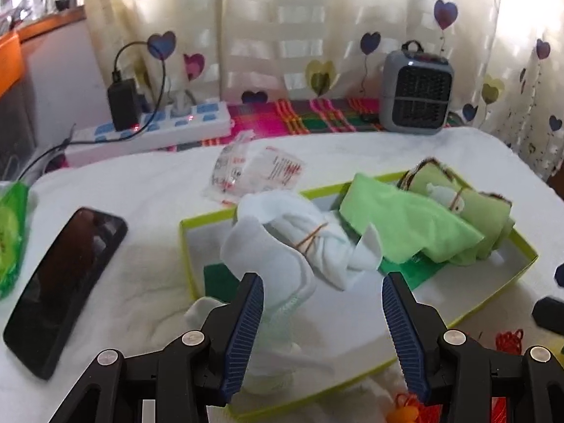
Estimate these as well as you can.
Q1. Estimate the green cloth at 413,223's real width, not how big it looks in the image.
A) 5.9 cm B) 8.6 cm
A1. A) 5.9 cm

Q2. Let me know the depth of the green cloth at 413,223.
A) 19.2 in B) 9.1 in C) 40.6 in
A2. B) 9.1 in

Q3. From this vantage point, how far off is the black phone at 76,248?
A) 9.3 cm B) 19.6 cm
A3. B) 19.6 cm

